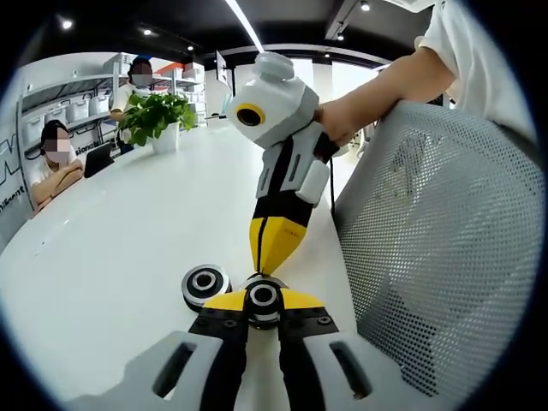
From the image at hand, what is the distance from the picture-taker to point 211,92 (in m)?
4.56

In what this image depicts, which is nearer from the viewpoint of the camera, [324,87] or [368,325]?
[368,325]

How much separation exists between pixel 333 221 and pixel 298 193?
0.12 meters

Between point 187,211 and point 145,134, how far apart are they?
599 mm

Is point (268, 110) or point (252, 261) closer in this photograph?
point (268, 110)

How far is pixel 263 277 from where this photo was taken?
0.14 m

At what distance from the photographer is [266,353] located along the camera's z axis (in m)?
0.10

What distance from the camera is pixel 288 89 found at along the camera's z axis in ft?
0.43

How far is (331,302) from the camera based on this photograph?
0.13 m

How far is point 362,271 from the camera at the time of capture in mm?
165

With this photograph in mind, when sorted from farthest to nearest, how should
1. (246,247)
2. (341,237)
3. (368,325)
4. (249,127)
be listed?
(341,237), (246,247), (249,127), (368,325)

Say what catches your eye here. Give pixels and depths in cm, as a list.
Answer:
- metal wheel (262,293): 12.3 cm

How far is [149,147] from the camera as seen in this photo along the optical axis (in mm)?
903

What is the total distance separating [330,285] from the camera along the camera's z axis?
0.15 m

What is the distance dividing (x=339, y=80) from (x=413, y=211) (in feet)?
19.92

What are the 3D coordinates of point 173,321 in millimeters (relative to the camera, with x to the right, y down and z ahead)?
(-80, 95, 114)

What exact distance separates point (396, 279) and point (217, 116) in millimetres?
2127

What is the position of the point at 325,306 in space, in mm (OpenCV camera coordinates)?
(47, 82, 130)
